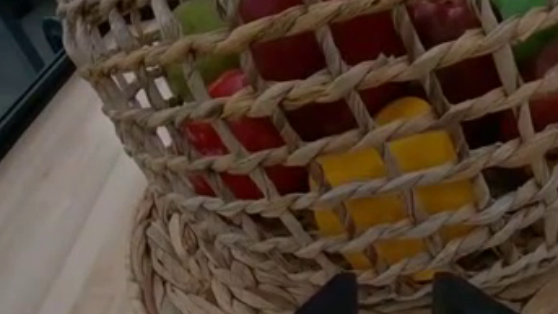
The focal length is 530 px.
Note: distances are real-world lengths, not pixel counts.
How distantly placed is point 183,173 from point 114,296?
13.8 centimetres

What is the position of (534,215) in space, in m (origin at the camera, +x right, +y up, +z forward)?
(0.098, -0.022, 0.189)

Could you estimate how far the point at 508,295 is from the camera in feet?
0.75

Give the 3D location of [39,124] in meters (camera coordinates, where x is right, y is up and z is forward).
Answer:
(-0.235, 0.030, 0.567)

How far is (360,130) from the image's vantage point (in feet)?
0.59

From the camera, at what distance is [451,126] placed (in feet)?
0.57

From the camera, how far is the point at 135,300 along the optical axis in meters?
0.31

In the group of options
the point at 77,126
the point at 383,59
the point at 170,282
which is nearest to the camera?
the point at 383,59

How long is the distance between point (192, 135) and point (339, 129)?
2.50 inches

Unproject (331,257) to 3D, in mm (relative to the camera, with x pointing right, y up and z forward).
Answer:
(23, -44, 225)

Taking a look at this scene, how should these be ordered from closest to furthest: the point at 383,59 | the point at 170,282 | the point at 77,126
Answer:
the point at 383,59
the point at 170,282
the point at 77,126

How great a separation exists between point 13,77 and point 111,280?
3359 mm

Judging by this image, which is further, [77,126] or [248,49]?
[77,126]

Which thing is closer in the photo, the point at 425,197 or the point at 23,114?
the point at 425,197

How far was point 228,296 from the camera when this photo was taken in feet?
0.94

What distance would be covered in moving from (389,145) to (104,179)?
0.31 m

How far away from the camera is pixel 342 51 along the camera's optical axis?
0.18 m

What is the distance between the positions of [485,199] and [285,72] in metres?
0.09

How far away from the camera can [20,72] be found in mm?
3341

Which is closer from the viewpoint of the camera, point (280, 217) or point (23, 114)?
point (280, 217)

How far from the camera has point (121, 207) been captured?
0.40 m

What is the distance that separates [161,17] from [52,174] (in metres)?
0.32

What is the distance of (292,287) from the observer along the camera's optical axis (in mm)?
261
